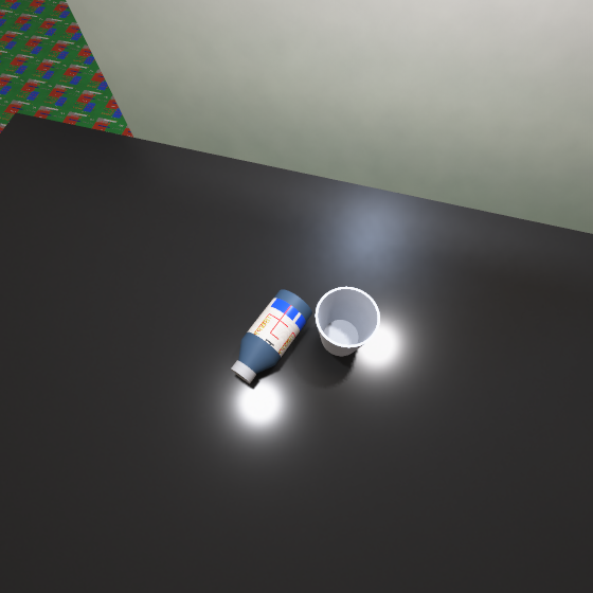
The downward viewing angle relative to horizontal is 67°.
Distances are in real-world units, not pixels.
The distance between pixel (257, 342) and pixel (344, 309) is 122 mm.
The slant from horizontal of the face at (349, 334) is 0°.
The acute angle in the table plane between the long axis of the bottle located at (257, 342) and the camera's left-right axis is 55°.
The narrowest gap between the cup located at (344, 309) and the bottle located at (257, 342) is 15 mm.
